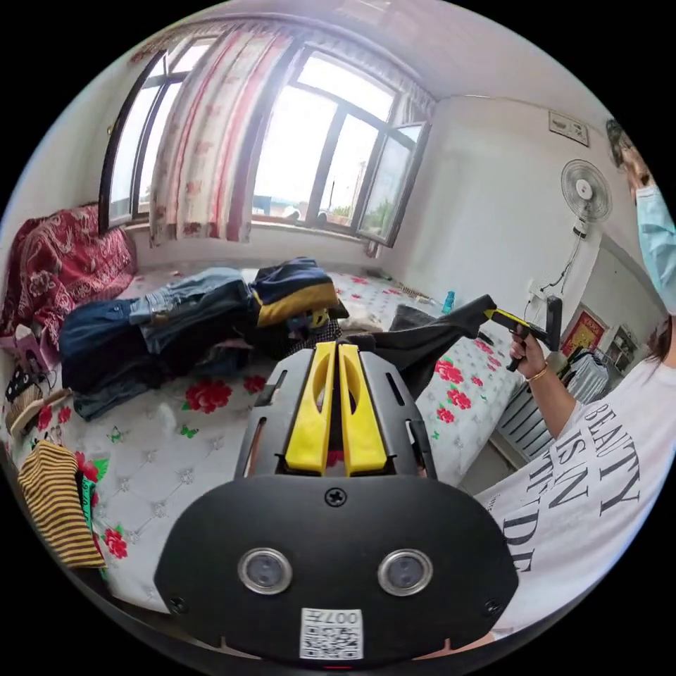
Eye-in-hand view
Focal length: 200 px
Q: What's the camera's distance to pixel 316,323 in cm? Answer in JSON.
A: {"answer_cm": 68.5}
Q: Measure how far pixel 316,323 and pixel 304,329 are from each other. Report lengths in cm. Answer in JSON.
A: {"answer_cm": 5.0}
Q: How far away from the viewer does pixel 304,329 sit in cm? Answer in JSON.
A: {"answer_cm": 69.5}
